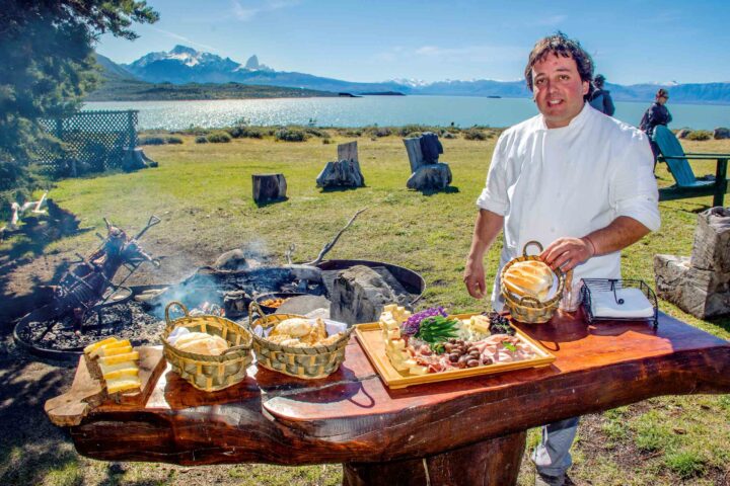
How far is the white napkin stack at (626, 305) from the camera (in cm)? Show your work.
Edge pixels: (590, 306), (653, 306)
True size ~ 35.3 cm
Apparent size = 653 - 590 = 63 px
Focal length ~ 520 px
Distance from the camera = focal length * true size / apparent size = 520 * 35.3 / 63 = 291.4 cm
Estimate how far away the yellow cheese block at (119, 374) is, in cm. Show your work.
Edge pixels: (103, 375), (139, 371)
True size ~ 14.5 cm
Apparent size = sqrt((139 - 103)**2 + (375 - 371)**2) = 36 px
Distance from the camera = focal length * true size / apparent size = 520 * 14.5 / 36 = 209.4 cm
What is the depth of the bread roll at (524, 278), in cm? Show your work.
Edge pixels: (501, 280), (554, 280)
True size ~ 27.7 cm
Apparent size = 554 - 501 = 53 px
Distance from the camera = focal length * true size / apparent size = 520 * 27.7 / 53 = 271.8 cm
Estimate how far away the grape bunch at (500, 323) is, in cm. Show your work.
Edge pixels: (489, 328), (513, 328)
True size ~ 12.6 cm
Apparent size = 513 - 489 = 24 px
Distance from the camera = focal length * true size / apparent size = 520 * 12.6 / 24 = 273.0 cm
